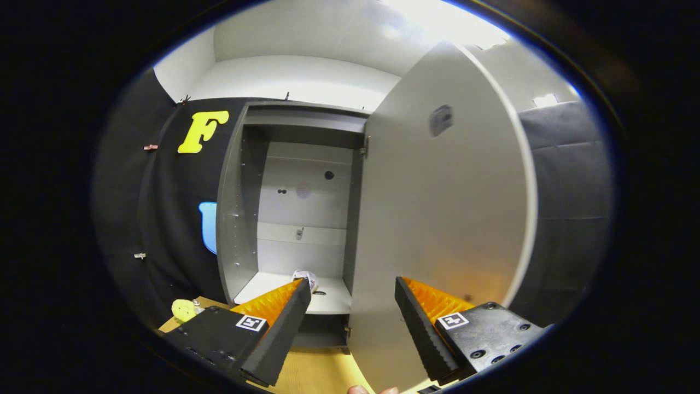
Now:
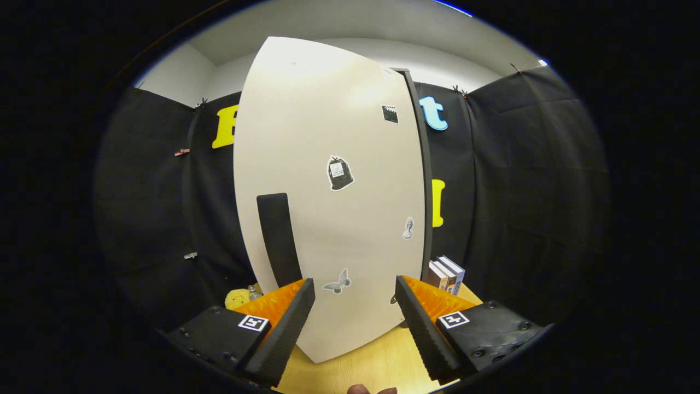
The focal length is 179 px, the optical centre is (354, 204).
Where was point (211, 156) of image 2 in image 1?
[174, 159]
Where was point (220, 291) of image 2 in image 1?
[166, 298]
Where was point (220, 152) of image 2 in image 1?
[185, 158]
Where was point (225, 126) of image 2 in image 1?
[194, 132]
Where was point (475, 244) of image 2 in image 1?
hidden
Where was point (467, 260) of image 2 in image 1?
hidden
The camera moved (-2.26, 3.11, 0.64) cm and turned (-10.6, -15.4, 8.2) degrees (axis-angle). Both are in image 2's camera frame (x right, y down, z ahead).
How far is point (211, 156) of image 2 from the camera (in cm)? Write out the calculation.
Same point in image 1: (174, 159)
Lens distortion: too large to triangulate
Depth by eye ≈ 66.8 cm
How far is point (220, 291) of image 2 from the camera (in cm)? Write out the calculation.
Same point in image 1: (166, 298)
Lens distortion: too large to triangulate
Depth by eye ≈ 67.5 cm
